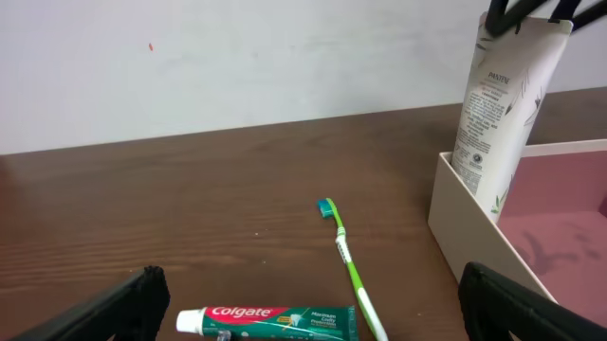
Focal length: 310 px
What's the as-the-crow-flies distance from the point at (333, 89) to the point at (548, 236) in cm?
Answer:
Roughly 41.2 cm.
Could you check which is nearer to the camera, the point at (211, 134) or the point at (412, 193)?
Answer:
The point at (412, 193) is the nearer one.
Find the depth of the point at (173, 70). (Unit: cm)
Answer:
Maybe 55.2 cm.
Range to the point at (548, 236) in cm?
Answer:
The depth is 31.7 cm.
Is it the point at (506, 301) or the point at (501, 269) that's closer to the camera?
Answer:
The point at (506, 301) is the nearer one.
